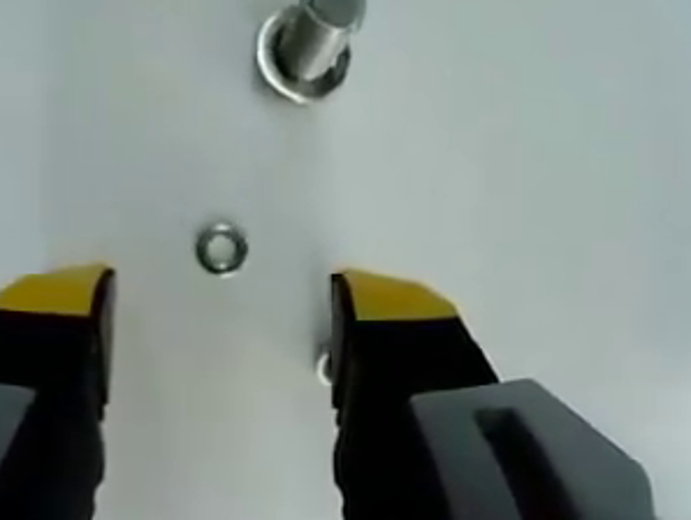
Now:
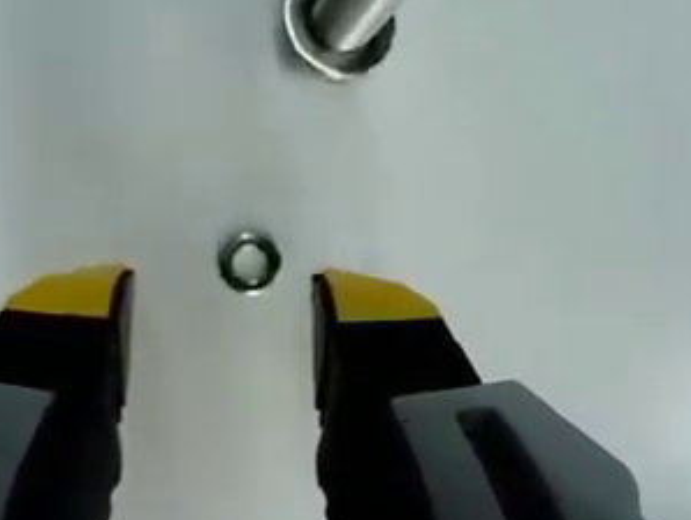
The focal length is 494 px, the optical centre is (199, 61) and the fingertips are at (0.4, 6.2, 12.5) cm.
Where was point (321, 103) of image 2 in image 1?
[286, 122]
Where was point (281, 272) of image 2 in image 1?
[248, 259]
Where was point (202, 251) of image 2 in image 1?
[183, 241]
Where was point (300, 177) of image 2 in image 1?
[268, 184]
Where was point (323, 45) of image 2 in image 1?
[288, 74]
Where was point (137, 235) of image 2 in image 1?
[129, 226]
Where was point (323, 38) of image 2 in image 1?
[288, 68]
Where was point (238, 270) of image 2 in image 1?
[212, 256]
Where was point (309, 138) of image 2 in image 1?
[276, 151]
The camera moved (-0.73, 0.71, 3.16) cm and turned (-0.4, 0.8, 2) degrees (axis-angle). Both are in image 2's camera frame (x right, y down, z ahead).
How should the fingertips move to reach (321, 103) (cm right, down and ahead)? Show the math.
Same point in image 1: (286, 122)
Lens distortion: small
With the camera's turn undone = (286, 122) rotated by (0.4, -0.8, -2) degrees = (281, 115)
Shift in x = 281 - 321 = -40 px
Pixels from centre = 281 - 199 = 82 px
Depth = (focal length * move right - pixels from centre * move ahead) / shift = (494 * (-0.73) - 82 * 3.16) / (-40) = (-360.62 - 259.12) / (-40) = -619.74 / (-40) = 15.5 cm
Right of the camera = (x - centre x) * depth / focal length = (321 - 199) * 15.5 / 494 = 3.8 cm
Down from the camera = (y - centre y) * depth / focal length = (103 - 61) * 15.5 / 494 = 1.3 cm
Offset = (right, down, depth) - fingertips = (3.8, 1.3, 15.5) - (0.4, 6.2, 12.5) = (3.4, -4.9, 3.0) cm
Is that point where the fingertips would close? no
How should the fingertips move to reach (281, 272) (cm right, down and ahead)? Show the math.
Same point in image 1: (248, 259)
Lens distortion: too large to triangulate
Estimated depth: about 13.9 cm
Right of the camera: about 2.5 cm
Down from the camera: about 6.4 cm
Offset = (right, down, depth) - fingertips = (2.5, 6.4, 13.9) - (0.4, 6.2, 12.5) = (2.1, 0.2, 1.4) cm
Is that point where the fingertips would close? maybe
